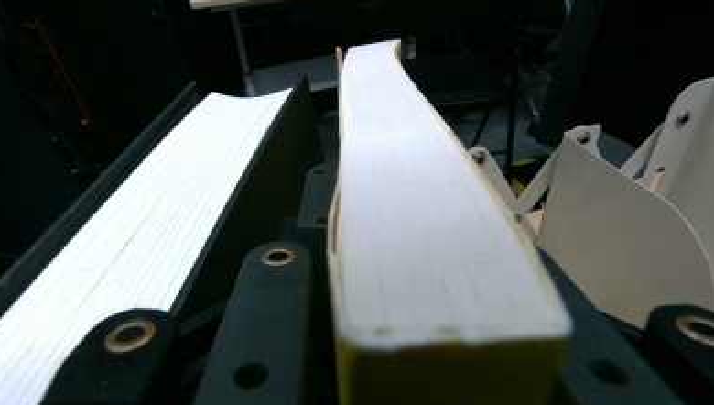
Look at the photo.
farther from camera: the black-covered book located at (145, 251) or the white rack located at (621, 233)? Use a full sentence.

Between the black-covered book located at (145, 251) and the white rack located at (621, 233), the greater distance from the camera belongs to the white rack.

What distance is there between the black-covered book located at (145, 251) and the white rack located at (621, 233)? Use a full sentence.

The vector from the black-covered book located at (145, 251) to the white rack located at (621, 233) has a length of 20.3 cm.

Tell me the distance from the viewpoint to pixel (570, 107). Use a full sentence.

The scene depth at pixel (570, 107) is 124.9 cm.

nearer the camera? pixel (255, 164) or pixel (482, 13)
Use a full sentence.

From the camera's viewpoint, the closer of pixel (255, 164) and pixel (482, 13) is pixel (255, 164).

